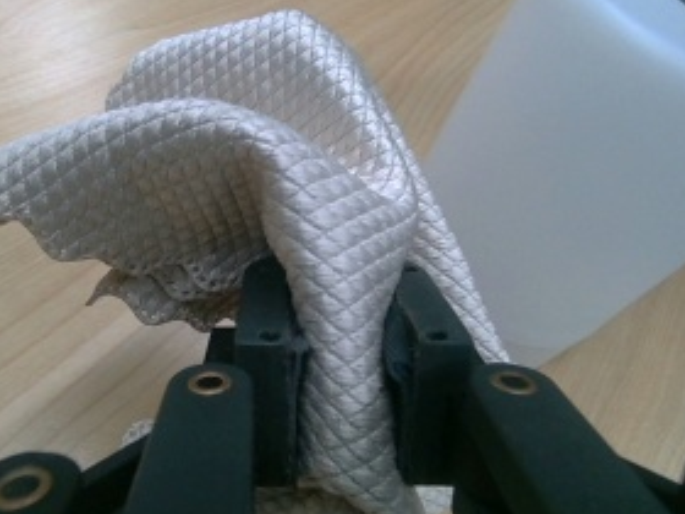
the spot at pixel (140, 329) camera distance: 17.3 cm
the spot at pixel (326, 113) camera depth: 9.8 cm
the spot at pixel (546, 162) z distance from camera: 13.6 cm
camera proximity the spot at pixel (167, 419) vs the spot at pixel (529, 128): the spot at pixel (167, 419)
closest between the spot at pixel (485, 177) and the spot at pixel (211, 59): the spot at pixel (211, 59)
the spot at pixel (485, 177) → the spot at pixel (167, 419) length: 11.5 cm
